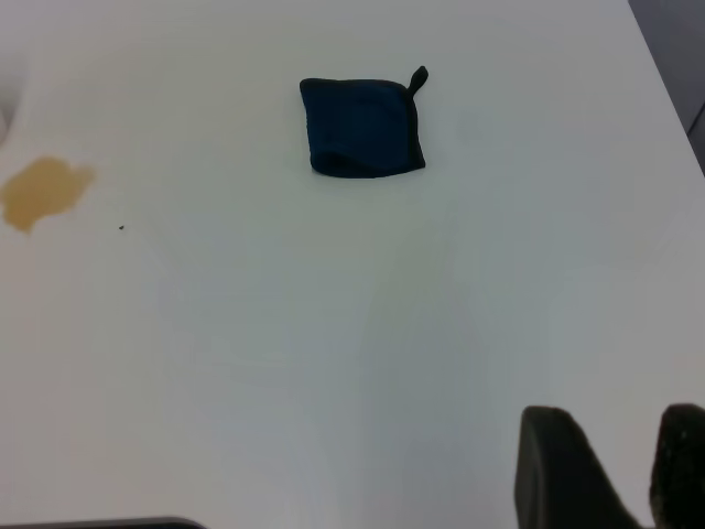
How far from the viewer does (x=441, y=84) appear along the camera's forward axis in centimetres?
67.7

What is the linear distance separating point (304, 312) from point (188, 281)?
0.100 meters

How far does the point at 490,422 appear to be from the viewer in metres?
0.487

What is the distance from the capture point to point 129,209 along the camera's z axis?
59.2 cm

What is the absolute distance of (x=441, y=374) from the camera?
507 mm

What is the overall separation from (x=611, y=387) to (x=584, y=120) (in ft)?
0.905

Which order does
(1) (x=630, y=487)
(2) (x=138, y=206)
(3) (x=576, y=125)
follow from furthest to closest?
(3) (x=576, y=125) → (2) (x=138, y=206) → (1) (x=630, y=487)

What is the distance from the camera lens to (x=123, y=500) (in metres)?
0.458

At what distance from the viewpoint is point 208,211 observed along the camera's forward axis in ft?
1.939

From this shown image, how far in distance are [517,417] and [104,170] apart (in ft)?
1.371

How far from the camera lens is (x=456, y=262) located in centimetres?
56.1

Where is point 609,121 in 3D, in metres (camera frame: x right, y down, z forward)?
(0.252, -0.142, 0.648)

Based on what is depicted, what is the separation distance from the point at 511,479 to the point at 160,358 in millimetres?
272

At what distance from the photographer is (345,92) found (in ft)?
2.144

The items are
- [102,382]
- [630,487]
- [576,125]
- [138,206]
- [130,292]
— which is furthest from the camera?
[576,125]

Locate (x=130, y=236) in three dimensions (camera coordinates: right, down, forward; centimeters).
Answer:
(-18.5, -2.9, 57.6)

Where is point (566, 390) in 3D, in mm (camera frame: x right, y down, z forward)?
(163, 89, 500)

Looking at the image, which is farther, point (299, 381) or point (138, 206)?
point (138, 206)

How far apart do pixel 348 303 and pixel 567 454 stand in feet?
1.438

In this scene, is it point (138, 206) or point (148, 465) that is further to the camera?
point (138, 206)

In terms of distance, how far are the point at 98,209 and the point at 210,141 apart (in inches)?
4.76

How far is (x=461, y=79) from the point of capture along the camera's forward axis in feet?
2.232

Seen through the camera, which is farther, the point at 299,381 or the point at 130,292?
the point at 130,292
